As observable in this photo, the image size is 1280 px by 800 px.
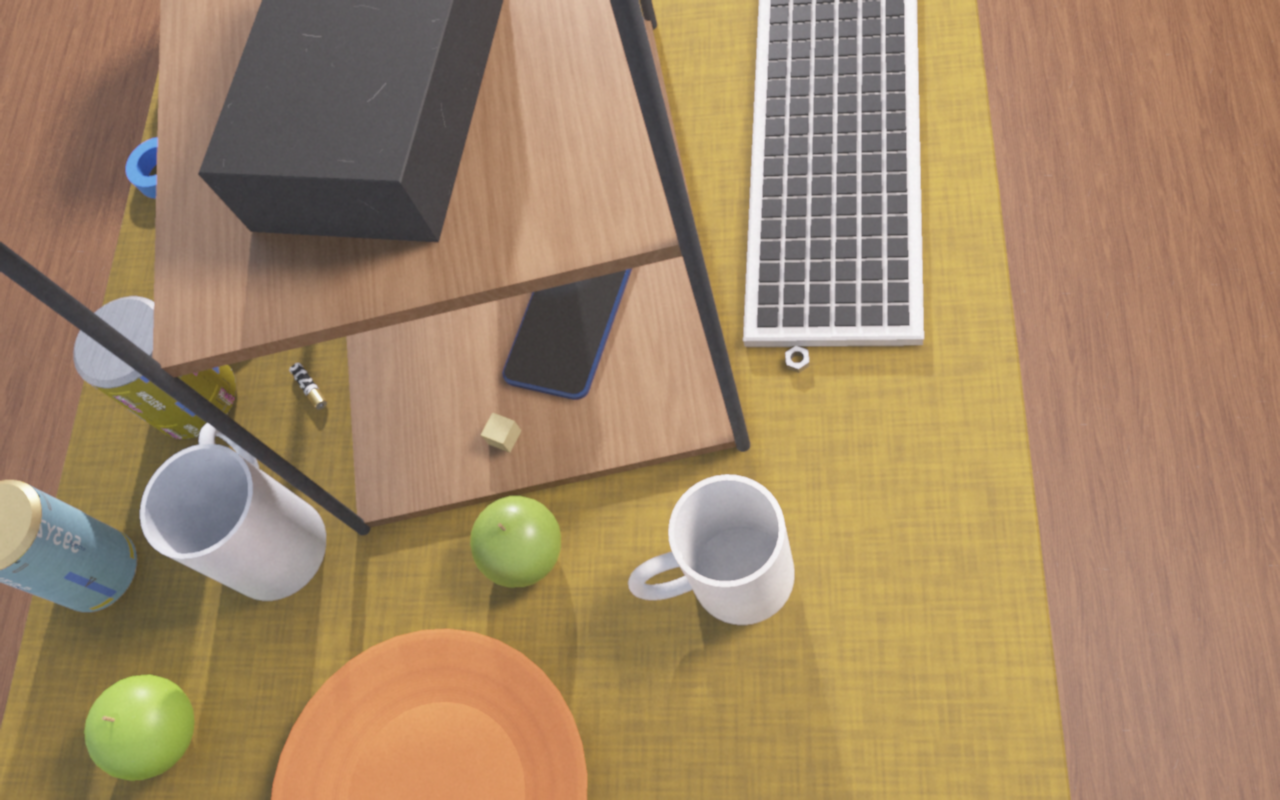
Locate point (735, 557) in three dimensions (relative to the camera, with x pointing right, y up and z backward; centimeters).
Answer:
(6.6, -10.9, -79.7)

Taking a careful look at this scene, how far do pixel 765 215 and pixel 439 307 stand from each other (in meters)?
0.37

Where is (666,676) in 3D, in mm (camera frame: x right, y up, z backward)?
(18, -187, -777)

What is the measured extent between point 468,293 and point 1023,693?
43.5 centimetres

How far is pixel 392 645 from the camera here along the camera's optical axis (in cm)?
79.7

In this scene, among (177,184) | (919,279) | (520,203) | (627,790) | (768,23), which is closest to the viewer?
(520,203)

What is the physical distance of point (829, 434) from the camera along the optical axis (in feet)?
2.71

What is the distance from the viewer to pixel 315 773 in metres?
0.78

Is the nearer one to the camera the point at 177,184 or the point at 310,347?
the point at 177,184

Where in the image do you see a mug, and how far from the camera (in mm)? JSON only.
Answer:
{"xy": [212, 507], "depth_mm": 842}

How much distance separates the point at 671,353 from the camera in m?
0.86

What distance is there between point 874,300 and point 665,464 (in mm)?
195

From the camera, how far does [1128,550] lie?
1.67 metres

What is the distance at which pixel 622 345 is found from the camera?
0.87 meters

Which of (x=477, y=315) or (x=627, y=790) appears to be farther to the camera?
(x=477, y=315)

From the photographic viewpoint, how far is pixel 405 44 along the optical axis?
0.59 m

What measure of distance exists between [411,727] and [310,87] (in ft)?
1.43

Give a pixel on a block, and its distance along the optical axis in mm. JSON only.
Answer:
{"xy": [501, 432], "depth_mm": 839}

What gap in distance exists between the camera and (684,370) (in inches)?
33.59
